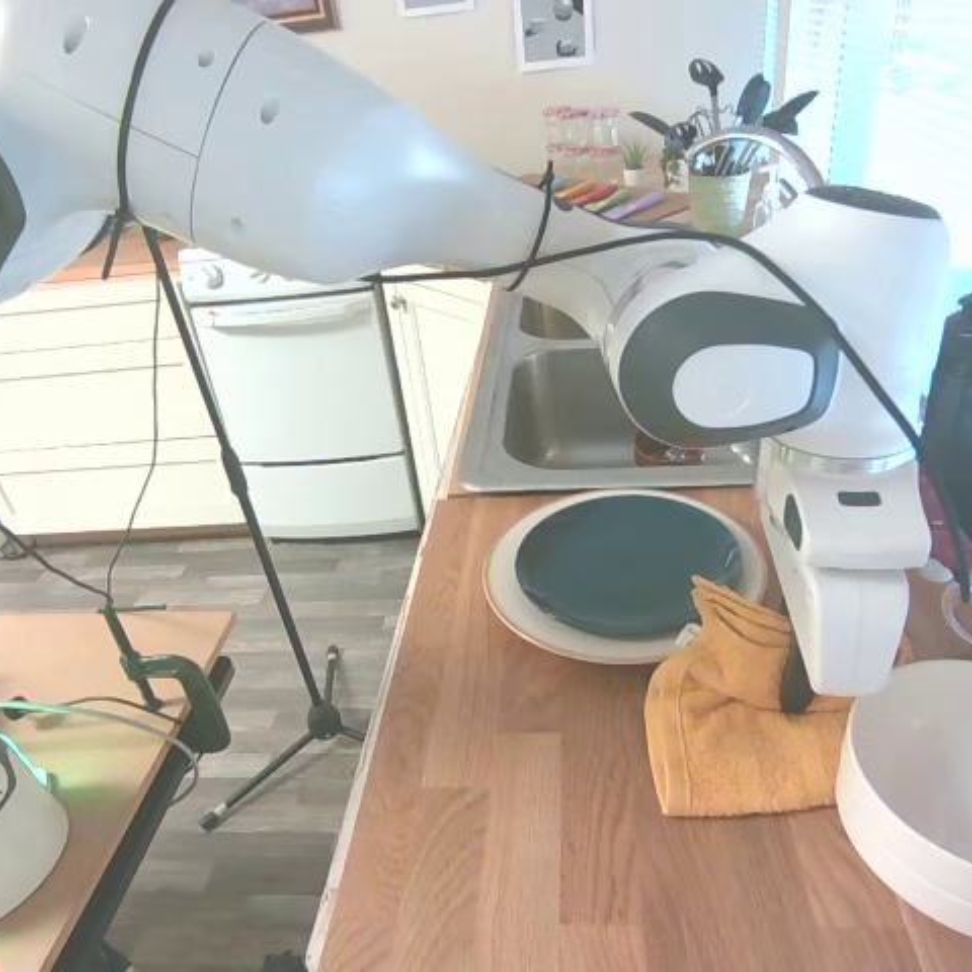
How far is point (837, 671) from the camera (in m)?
0.420
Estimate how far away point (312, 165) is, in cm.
34.0
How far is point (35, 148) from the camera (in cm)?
33.8
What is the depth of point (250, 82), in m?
0.330
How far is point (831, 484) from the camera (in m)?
0.427
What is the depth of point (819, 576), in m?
0.414
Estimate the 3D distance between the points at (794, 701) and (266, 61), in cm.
50.1
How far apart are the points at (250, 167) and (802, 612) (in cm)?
38.0
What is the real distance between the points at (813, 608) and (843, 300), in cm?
15.9
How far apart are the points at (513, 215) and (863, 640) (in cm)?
30.6
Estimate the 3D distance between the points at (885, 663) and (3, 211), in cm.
47.1
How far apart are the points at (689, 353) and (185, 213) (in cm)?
24.2
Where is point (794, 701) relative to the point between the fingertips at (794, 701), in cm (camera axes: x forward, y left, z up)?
-1.2, 0.5, 0.3
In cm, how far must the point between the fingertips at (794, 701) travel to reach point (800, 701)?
1.3
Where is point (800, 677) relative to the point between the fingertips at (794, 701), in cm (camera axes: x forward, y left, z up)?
-2.9, 0.7, 2.4
